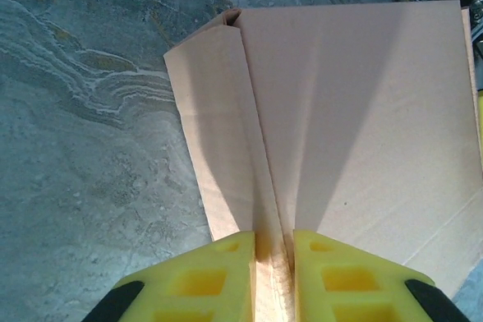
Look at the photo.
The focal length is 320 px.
sideways and up-down gripper shift to the paper box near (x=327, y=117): 1.7 centimeters to the right / 3.2 centimeters up
camera depth of the paper box: 9.8 centimeters
